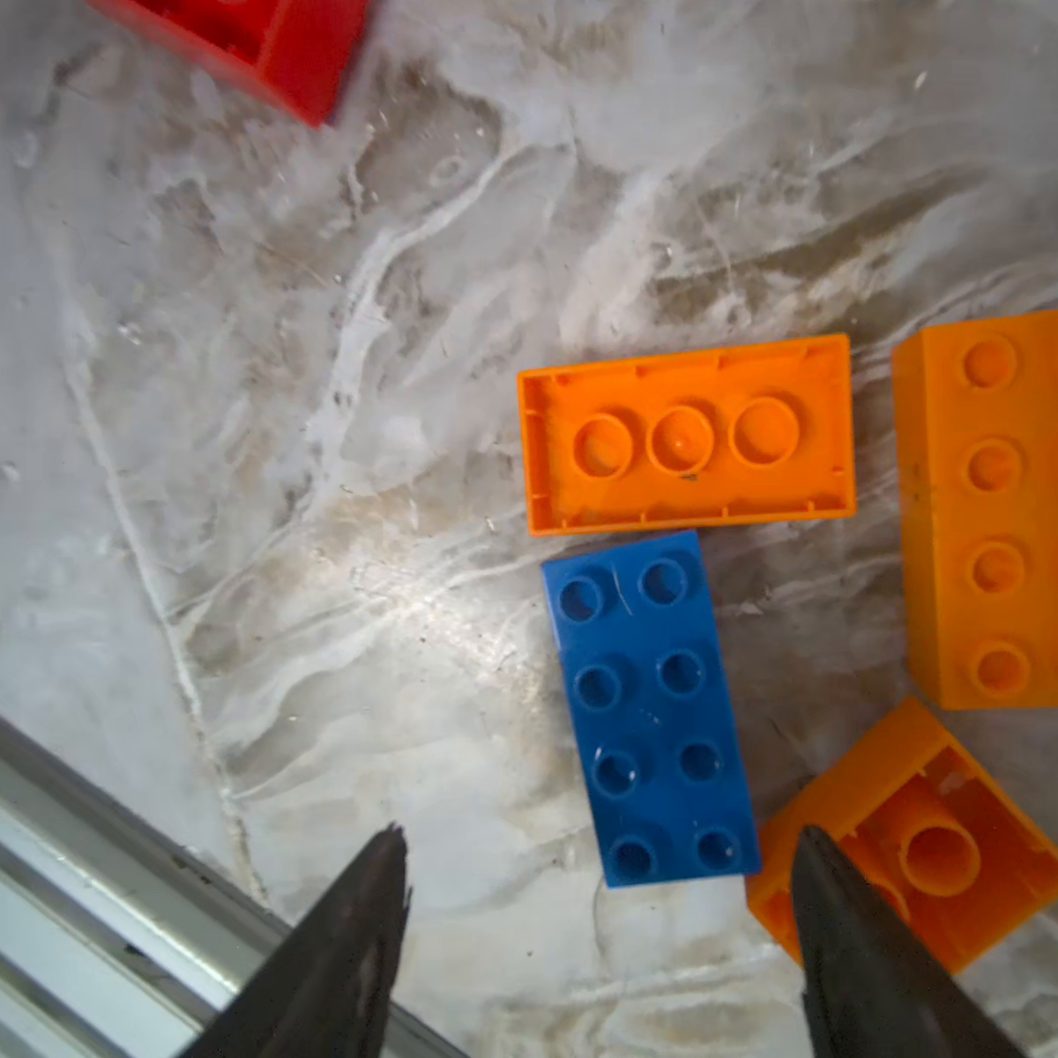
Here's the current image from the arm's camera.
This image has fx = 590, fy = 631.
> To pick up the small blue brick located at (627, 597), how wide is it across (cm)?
Around 3.1 centimetres.
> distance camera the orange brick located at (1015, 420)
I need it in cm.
Around 10.0 centimetres.
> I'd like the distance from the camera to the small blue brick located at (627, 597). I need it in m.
Around 0.116 metres.
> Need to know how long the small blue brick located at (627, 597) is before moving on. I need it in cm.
Around 6.4 centimetres.
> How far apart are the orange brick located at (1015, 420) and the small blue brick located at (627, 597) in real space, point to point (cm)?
Around 7.3 centimetres.
